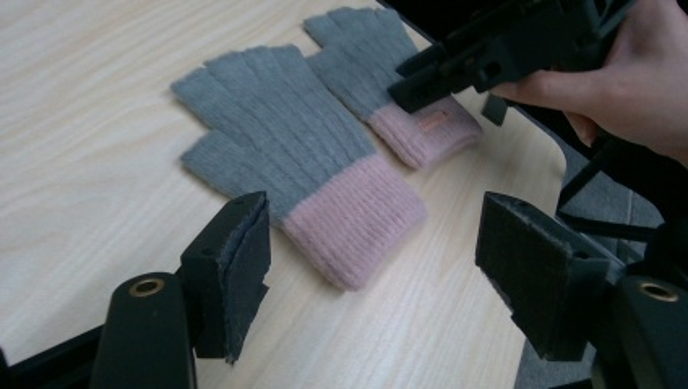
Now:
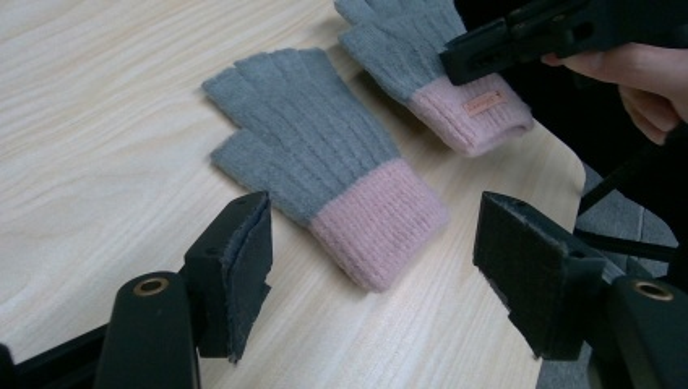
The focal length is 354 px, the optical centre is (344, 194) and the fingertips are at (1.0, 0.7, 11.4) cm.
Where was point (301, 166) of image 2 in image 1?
[273, 165]
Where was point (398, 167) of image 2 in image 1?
[374, 164]
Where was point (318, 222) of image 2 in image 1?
[291, 222]
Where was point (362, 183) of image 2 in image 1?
[336, 181]
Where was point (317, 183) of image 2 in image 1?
[289, 183]
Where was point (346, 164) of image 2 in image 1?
[320, 162]
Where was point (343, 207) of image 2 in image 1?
[315, 206]
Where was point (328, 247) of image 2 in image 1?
[302, 247]
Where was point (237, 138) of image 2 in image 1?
[208, 140]
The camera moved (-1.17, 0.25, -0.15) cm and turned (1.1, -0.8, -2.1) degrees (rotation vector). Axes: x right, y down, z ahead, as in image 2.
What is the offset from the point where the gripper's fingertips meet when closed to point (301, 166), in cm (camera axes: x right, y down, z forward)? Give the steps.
In image 1: (273, 165)
Lens distortion: small
With the camera's turn undone = (273, 165) rotated by (-1.1, 0.8, 2.1) degrees = (279, 169)
Disparity in x = 279 - 301 = -22 px
Pixels from centre = 279 - 344 = -65 px
Depth = (focal length · move right - pixels from centre · move ahead) / disparity = (354 · (-1.17) - (-65) · (-0.15)) / (-22) = (-414.18 - 9.75) / (-22) = -423.93 / (-22) = 19.3 cm
Right of the camera = (x - centre x) · depth / focal length = (301 - 344) · 19.3 / 354 = -2.3 cm
Down from the camera = (y - centre y) · depth / focal length = (166 - 194) · 19.3 / 354 = -1.5 cm
From the fingertips = (right, down, depth) - fingertips = (-2.3, -1.5, 19.3) - (1.0, 0.7, 11.4) = (-3.3, -2.2, 7.9) cm
Between the fingers? no
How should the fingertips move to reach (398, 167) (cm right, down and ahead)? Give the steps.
In image 1: (374, 164)
Lens distortion: small
With the camera's turn undone = (374, 164) rotated by (-1.1, 0.8, 2.1) degrees = (380, 172)
Disparity in x = 380 - 398 = -18 px
Pixels from centre = 380 - 344 = 36 px
Depth = (focal length · move right - pixels from centre · move ahead) / disparity = (354 · (-1.17) - 36 · (-0.15)) / (-18) = (-414.18 - (-5.4)) / (-18) = -408.78 / (-18) = 22.7 cm
Right of the camera = (x - centre x) · depth / focal length = (398 - 344) · 22.7 / 354 = 3.5 cm
Down from the camera = (y - centre y) · depth / focal length = (167 - 194) · 22.7 / 354 = -1.7 cm
From the fingertips = (right, down, depth) - fingertips = (3.5, -1.7, 22.7) - (1.0, 0.7, 11.4) = (2.5, -2.4, 11.3) cm
Between the fingers? no
